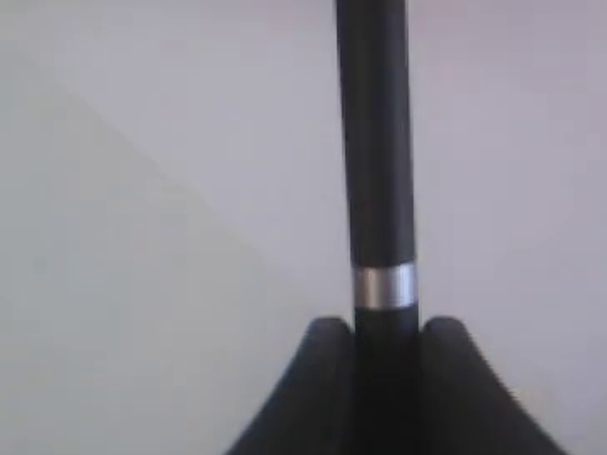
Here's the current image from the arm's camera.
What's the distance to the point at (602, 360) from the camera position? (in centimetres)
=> About 25 centimetres from the camera.
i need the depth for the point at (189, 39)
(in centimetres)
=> Maybe 24 centimetres.
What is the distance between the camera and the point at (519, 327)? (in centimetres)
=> Around 25 centimetres.
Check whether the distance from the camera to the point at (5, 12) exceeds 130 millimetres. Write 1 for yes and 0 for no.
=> 1
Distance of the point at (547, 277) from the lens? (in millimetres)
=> It's roughly 247 millimetres from the lens.
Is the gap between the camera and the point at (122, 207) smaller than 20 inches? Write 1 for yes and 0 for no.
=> 1
